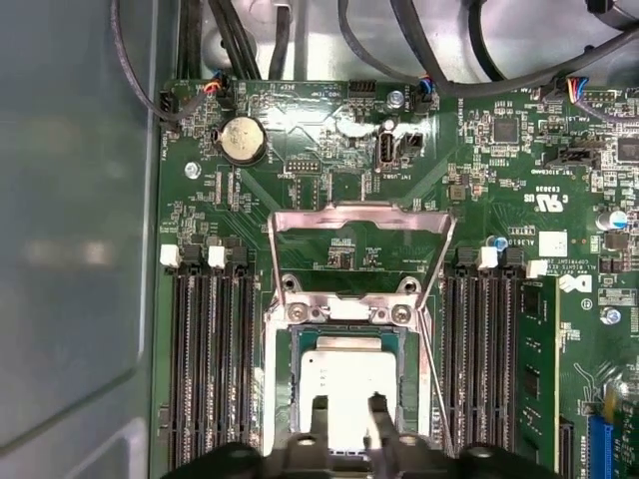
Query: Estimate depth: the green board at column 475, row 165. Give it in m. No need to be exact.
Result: Close to 0.18 m.
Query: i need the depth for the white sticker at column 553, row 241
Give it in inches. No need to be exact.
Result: Looks like 7 in.
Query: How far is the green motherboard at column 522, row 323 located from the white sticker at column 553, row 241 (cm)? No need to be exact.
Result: Looks like 4 cm.
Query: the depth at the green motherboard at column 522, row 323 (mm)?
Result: I'd say 173 mm.
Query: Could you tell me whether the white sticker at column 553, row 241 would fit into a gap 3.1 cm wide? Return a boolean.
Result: True
